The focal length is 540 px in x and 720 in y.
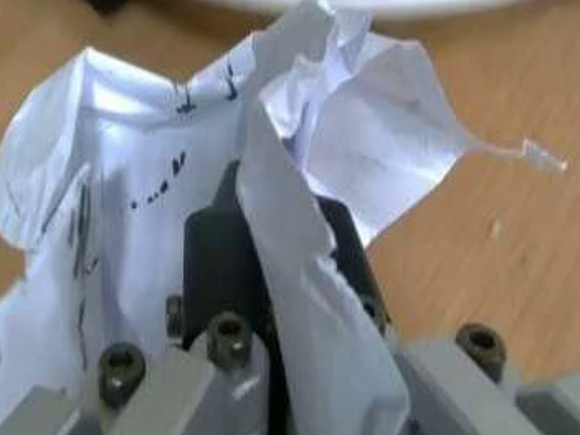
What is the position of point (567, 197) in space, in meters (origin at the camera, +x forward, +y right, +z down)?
(0.222, 0.104, -0.006)

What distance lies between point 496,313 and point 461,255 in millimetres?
20

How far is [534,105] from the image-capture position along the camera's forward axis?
0.767 ft

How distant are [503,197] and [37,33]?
22.8cm

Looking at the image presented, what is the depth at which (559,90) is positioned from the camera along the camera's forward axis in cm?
23.5

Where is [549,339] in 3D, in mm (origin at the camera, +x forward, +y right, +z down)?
(208, 91, 32)

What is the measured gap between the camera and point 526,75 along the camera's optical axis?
0.238 m

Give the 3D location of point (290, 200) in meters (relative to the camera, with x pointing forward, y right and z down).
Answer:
(0.107, 0.000, -0.002)

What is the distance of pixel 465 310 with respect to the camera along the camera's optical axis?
0.212 m

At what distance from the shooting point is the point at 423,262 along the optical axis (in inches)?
8.59

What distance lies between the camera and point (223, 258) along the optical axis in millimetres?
111

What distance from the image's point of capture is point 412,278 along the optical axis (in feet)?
0.711

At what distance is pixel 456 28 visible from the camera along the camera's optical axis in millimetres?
246

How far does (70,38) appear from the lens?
259mm
